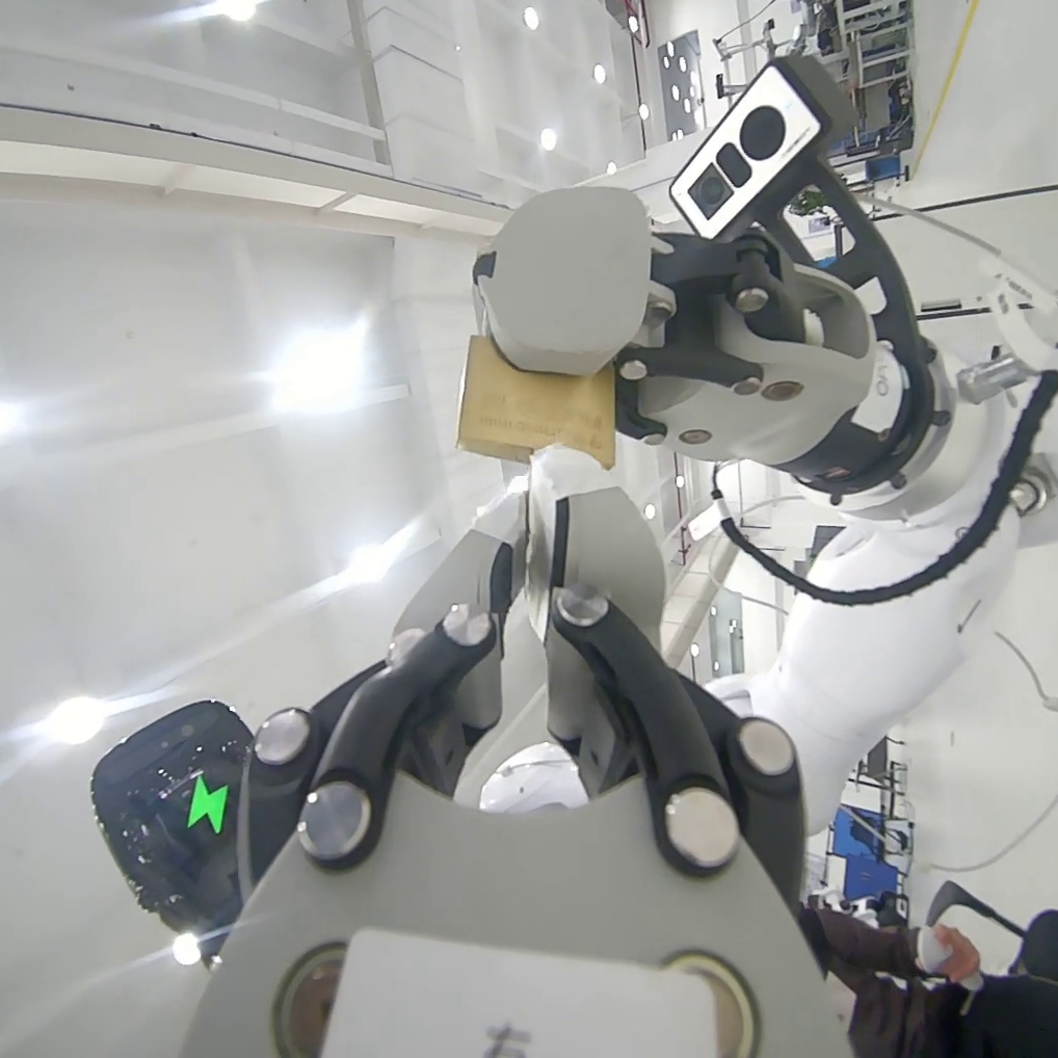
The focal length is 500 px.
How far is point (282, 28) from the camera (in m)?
3.138
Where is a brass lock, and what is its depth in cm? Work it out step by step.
Location: (536, 407)
Endpoints: (461, 392), (614, 418)
Apparent span = sqrt((614 - 461)^2 + (418 - 392)^2) = 155 px
Actual span: about 4.6 cm
Distance from the camera = focal length * actual span / apparent span = 500 * 4.6 / 155 = 14.8 cm
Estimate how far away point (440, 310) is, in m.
3.830
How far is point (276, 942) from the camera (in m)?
0.052
